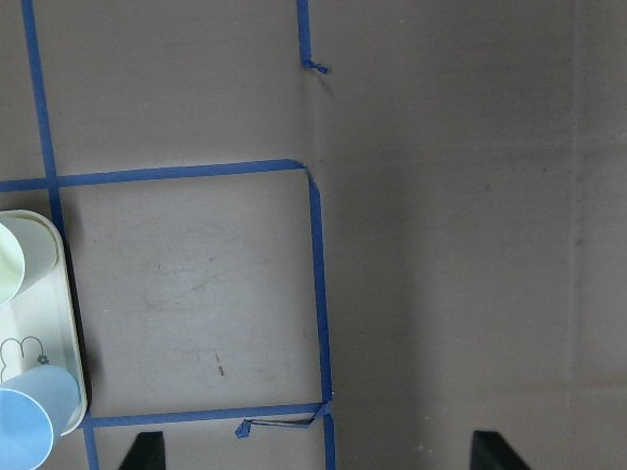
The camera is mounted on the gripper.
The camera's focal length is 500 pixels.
Counting only the direction the gripper points, the light blue cup at x=13, y=424 is ahead of the jaw tips by 28.8 cm.
Relative to the jaws, the side-to-side position of the light blue cup at x=13, y=424 is 26.5 cm to the left.
